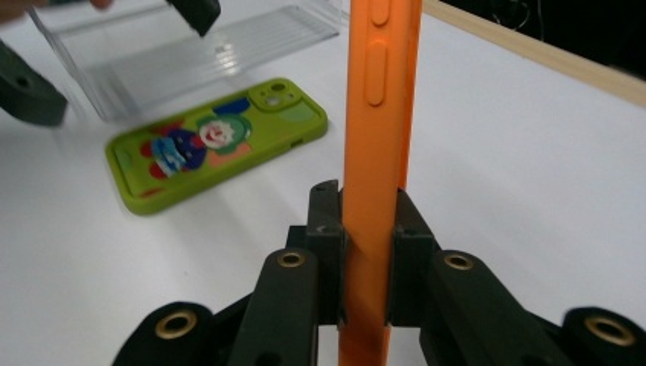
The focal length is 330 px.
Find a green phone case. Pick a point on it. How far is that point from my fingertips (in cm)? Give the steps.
Where the fingertips would meet: at (348, 202), depth ≈ 11.2 cm
Green phone case: at (171, 157), depth ≈ 22.6 cm
Forward = object depth - fingertip depth = 22.6 - 11.2 = 11.4 cm
Right of the fingertips ≈ -11.2 cm
Down from the fingertips ≈ -2.4 cm
Straight-line distance = sqrt(forward^2 + right^2 + down^2) = sqrt(11.4^2 + (-11.2)^2 + (-2.4)^2) = 16.2 cm
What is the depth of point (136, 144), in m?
0.235
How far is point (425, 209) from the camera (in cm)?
21.2
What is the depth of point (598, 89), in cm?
29.6
